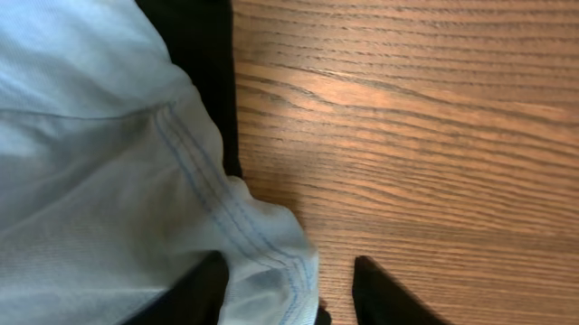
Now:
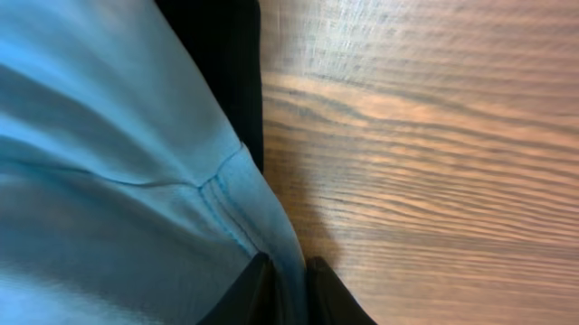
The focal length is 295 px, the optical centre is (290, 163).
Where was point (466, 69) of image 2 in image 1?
[413, 59]
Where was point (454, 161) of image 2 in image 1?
[417, 145]
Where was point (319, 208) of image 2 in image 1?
[294, 194]
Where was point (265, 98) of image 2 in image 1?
[239, 86]
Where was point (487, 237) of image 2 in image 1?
[463, 227]
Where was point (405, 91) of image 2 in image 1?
[363, 79]
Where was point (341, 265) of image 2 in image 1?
[322, 261]
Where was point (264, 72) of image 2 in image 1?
[237, 62]
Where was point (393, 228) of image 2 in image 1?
[368, 217]
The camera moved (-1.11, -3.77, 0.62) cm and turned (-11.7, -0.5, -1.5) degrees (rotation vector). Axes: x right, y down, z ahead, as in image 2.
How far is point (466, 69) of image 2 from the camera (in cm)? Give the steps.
In image 1: (413, 59)
Lens distortion: small
Corrected for the turn = (413, 59) rotated by (11.7, 0.5, 1.5) degrees = (432, -12)
Shift in y = -12 - 69 = -81 px
Pixels from centre = -12 - 163 = -175 px
Depth = (focal length · move down - pixels from centre · move ahead) / shift = (295 · (-3.77) - (-175) · 0.62) / (-81) = (-1112.15 - (-108.5)) / (-81) = -1003.65 / (-81) = 12.4 cm
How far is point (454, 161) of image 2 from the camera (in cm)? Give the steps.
In image 1: (417, 145)
Lens distortion: small
Corrected for the turn = (417, 145) rotated by (11.7, 0.5, 1.5) degrees = (426, 86)
Shift in y = 86 - 161 = -75 px
Pixels from centre = 86 - 163 = -77 px
Depth = (focal length · move down - pixels from centre · move ahead) / shift = (295 · (-3.77) - (-77) · 0.62) / (-75) = (-1112.15 - (-47.74)) / (-75) = -1064.41 / (-75) = 14.2 cm
